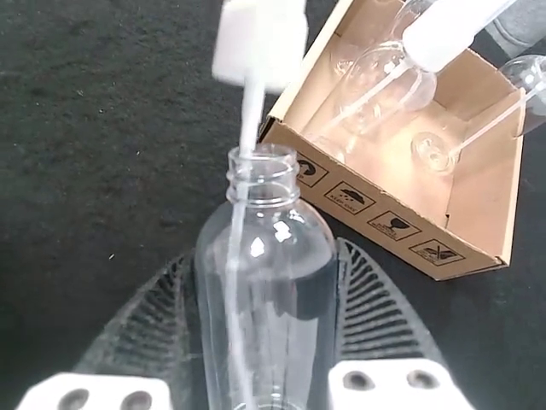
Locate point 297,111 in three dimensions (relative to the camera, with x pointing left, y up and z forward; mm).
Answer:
(-21, 62, 271)

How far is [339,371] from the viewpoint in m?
0.076

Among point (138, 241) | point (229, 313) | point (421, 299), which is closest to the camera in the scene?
point (229, 313)

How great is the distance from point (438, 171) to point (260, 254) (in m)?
0.238

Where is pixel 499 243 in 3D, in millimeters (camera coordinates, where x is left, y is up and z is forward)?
(-131, -24, 220)

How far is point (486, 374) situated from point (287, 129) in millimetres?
199

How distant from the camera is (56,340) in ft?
0.571

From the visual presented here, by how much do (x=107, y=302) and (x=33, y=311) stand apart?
3.1 centimetres

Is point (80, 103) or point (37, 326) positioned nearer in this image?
point (37, 326)

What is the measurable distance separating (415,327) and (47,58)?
237 millimetres

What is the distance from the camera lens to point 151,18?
261 millimetres

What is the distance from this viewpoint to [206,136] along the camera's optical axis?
240mm

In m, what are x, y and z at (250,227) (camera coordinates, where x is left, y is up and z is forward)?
(0.005, -0.007, 0.103)

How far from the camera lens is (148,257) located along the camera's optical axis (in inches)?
7.91

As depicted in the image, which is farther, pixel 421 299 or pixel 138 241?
pixel 421 299

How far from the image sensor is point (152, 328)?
0.299ft

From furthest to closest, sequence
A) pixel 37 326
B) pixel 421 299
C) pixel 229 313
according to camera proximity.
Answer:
pixel 421 299, pixel 37 326, pixel 229 313

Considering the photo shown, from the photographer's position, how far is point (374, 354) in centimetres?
8.3

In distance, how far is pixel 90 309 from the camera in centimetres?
18.3

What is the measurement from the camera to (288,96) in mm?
200

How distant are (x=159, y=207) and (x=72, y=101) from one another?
7.9 centimetres

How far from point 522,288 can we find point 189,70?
0.280 m

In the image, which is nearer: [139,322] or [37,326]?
[139,322]
